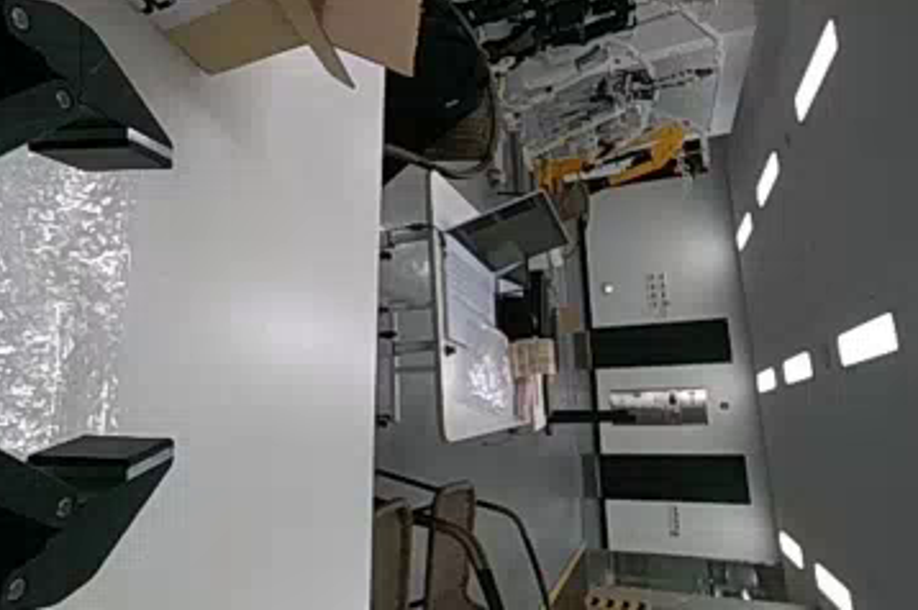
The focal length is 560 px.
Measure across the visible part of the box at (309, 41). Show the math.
Physical size ≈ 17.3 cm
Endpoints: (173, 41), (416, 41)
Apparent size = 416 - 173 = 243 px
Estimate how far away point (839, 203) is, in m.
4.587
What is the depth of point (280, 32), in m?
0.348
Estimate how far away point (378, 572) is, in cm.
142.8
